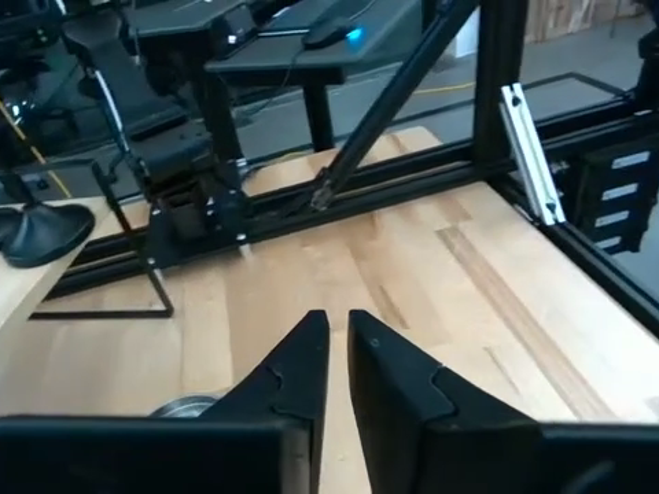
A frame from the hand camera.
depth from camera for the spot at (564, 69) 257 cm
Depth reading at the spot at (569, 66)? 259 cm
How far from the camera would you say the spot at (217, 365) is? 39 cm
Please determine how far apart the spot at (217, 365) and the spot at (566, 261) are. 34 cm
